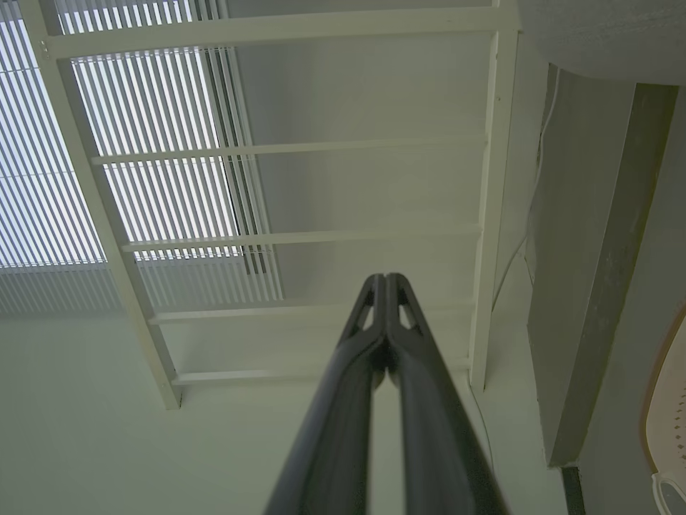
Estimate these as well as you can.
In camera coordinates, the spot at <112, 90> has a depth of 28.3 inches.
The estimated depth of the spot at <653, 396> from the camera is 16.1 inches.
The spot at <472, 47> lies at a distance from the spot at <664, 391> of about 25.6 inches.
